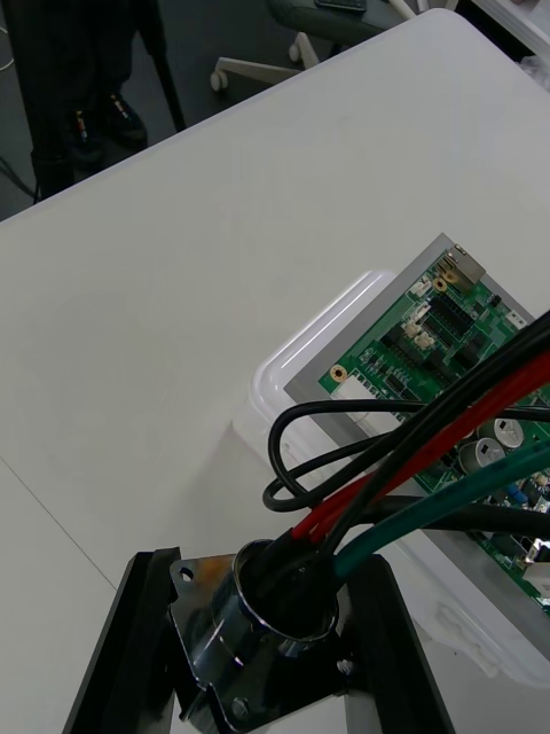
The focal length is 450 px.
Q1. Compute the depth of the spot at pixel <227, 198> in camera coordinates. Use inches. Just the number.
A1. 17.4

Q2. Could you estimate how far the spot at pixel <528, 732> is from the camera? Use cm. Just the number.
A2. 32.7

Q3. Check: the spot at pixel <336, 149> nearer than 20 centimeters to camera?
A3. no

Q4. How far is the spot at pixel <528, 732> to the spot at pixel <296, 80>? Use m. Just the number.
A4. 0.664

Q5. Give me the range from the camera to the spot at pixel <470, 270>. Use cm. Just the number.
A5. 26.9

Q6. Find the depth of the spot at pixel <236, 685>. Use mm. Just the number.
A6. 82

